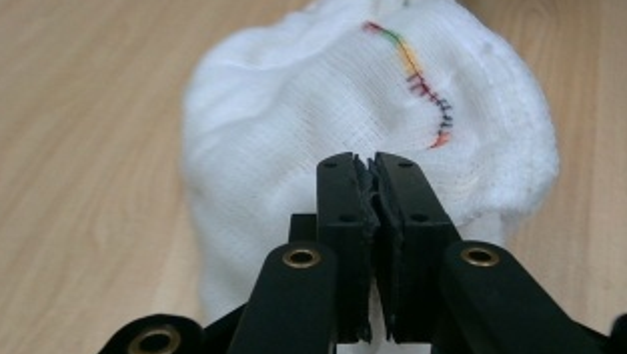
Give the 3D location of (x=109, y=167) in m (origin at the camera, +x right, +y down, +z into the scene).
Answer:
(-0.099, -0.005, 0.217)

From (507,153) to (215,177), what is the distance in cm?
10.0

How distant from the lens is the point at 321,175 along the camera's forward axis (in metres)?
0.101

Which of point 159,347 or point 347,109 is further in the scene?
point 347,109

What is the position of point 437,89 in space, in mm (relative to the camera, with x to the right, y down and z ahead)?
(37, -26, 127)

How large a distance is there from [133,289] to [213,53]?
111 mm

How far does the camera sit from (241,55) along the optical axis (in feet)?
0.680

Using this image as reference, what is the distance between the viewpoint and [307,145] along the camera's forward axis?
14.2 centimetres

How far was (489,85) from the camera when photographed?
0.119m

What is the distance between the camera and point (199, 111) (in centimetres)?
19.0

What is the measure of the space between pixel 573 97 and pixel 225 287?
18.3cm

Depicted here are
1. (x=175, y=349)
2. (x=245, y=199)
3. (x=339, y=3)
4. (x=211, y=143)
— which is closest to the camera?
(x=175, y=349)

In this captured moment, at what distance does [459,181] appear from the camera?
0.384ft

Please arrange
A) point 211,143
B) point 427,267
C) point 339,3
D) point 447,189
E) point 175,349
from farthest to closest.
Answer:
point 339,3
point 211,143
point 447,189
point 427,267
point 175,349

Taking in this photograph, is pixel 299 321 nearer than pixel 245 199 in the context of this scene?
Yes

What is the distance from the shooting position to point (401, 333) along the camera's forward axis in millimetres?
84

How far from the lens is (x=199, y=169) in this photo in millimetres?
169

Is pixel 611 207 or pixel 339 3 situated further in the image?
pixel 339 3

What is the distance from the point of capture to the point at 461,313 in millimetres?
67

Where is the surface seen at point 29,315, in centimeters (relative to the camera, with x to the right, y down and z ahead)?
(-11.4, 5.6, 17.6)

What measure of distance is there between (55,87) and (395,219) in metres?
0.244

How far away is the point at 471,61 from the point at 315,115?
50mm

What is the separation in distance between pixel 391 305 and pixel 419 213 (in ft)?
0.063
